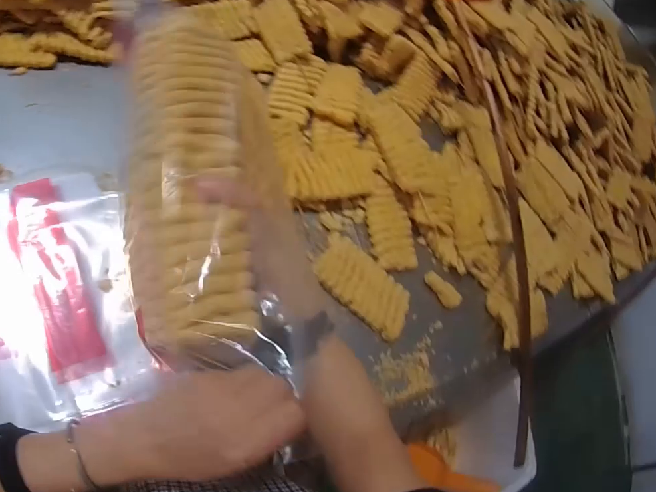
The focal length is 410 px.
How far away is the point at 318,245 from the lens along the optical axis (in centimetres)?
58.9

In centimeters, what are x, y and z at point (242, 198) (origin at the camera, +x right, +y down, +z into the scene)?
(-7.3, -4.1, 34.5)

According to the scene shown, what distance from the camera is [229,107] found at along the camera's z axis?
36.3 centimetres

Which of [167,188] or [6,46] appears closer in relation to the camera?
[167,188]

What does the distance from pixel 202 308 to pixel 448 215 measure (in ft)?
1.663

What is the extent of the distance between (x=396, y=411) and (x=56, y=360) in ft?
1.407

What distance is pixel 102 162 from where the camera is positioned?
0.483 meters

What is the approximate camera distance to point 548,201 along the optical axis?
83.9cm

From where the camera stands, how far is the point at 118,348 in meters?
0.414

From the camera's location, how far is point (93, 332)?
1.356 feet

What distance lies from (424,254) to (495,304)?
0.161m

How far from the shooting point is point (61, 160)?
46.6 centimetres

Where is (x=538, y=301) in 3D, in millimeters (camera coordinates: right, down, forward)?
(410, 111, 714)

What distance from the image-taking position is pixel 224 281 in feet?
1.010

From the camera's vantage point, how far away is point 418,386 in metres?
0.563

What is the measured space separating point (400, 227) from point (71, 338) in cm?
49.6

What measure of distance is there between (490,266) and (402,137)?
28.0 centimetres

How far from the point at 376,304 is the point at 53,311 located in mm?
422

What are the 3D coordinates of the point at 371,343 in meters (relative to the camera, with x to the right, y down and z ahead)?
(0.065, 0.136, 0.567)
